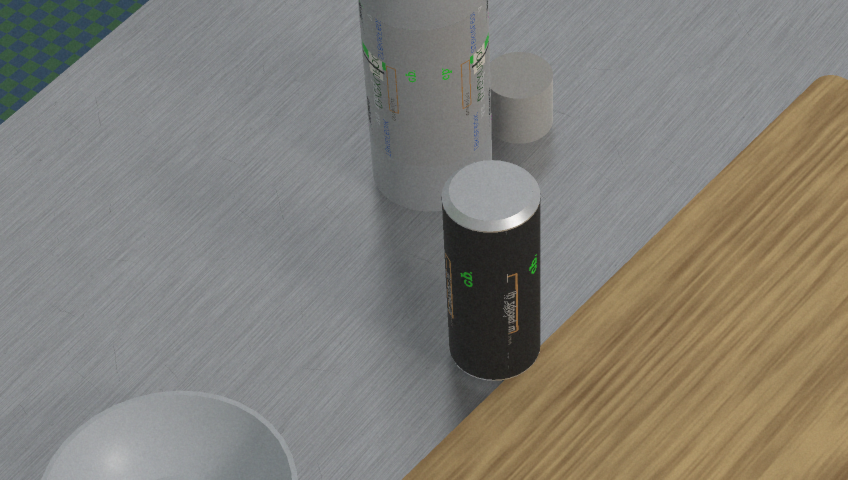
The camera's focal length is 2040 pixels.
* **the can at (x=493, y=268) distance to camera (m):** 1.10
* **the cylinder at (x=521, y=97) distance to camera (m):** 1.28
* **pixel (x=485, y=283) → the cylinder at (x=521, y=97) length (m):** 0.21
* **depth to pixel (x=474, y=284) (m):** 1.11
* **pixel (x=496, y=46) or pixel (x=254, y=477) in front:** pixel (x=254, y=477)
* **larger camera distance pixel (x=217, y=44) or pixel (x=647, y=388):** pixel (x=217, y=44)
* **3D dist the can at (x=493, y=268) to pixel (x=254, y=477) (m):** 0.17
* **pixel (x=450, y=322) distance to camera (m):** 1.16
